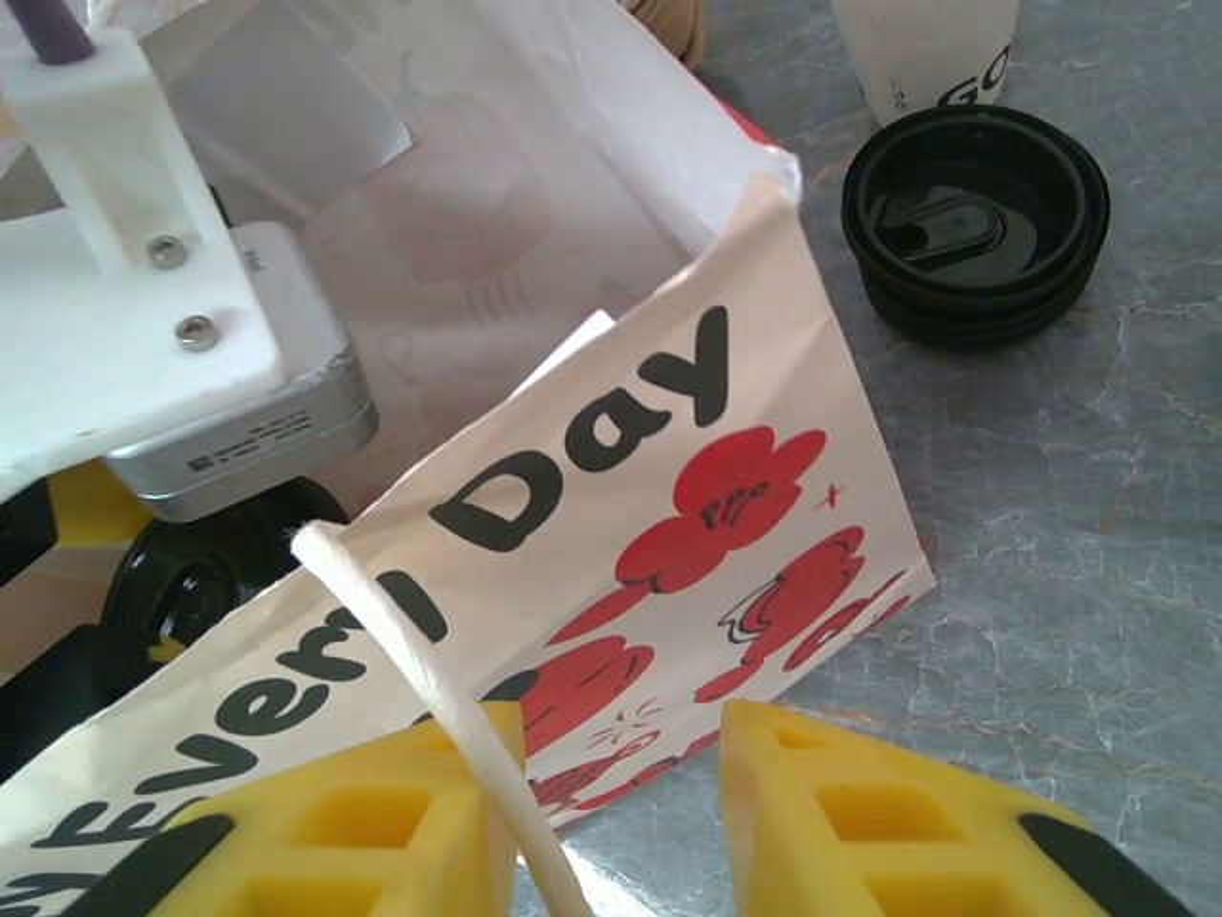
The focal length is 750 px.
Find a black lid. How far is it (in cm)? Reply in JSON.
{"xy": [974, 209], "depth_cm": 28.9}
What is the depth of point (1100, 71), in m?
0.333
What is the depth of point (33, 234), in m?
0.116
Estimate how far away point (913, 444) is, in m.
0.316
